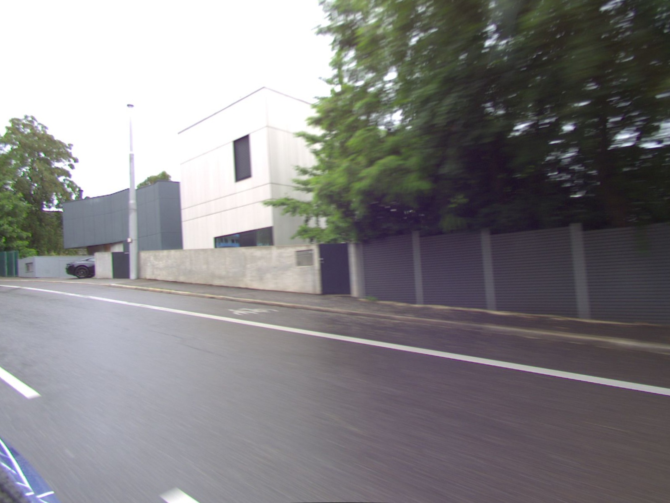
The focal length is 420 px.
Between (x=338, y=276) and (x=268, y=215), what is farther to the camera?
(x=268, y=215)

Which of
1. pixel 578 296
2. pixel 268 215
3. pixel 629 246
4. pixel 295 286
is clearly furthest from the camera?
pixel 268 215

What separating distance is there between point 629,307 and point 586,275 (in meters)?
0.88

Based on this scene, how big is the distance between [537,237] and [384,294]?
408 centimetres

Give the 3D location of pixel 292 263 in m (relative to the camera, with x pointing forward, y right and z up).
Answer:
(13.27, -1.35, -0.35)

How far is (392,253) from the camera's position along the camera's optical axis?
1090 centimetres

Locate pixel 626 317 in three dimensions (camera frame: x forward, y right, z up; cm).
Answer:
(747, 528, -115)

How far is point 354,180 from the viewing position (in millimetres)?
9259

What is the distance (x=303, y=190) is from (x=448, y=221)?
7.77m

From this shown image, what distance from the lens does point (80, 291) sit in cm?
1778

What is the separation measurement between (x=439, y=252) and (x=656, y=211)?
4.22 meters

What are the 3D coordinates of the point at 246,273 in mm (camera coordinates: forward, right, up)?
(14891, -3142, -748)

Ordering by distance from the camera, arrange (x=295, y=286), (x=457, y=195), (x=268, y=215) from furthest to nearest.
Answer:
(x=268, y=215) → (x=295, y=286) → (x=457, y=195)

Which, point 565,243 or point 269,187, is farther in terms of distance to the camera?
point 269,187

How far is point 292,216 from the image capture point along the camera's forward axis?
56.8ft

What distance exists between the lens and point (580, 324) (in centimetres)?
750

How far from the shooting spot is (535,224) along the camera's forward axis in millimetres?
9003

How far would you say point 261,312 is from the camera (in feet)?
35.0

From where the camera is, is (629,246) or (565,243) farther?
(565,243)

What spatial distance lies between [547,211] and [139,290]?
590 inches

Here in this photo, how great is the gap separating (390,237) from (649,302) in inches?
222

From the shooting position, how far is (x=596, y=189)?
9.30 m

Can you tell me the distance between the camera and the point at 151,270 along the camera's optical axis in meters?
19.8
